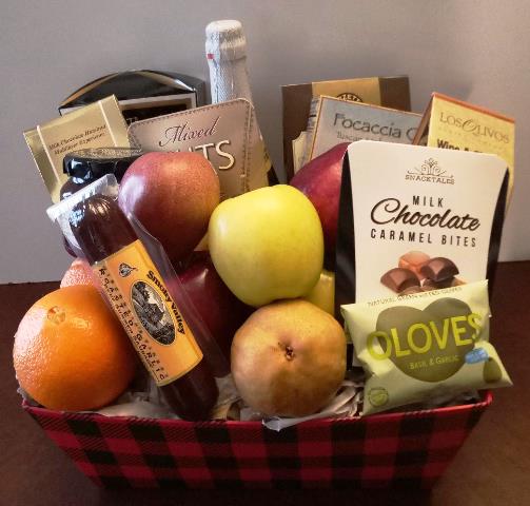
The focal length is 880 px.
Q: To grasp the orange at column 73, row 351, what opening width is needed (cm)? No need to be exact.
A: 8 cm
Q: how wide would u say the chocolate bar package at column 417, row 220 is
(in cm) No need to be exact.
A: 10 cm
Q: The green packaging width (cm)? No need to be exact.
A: 8 cm
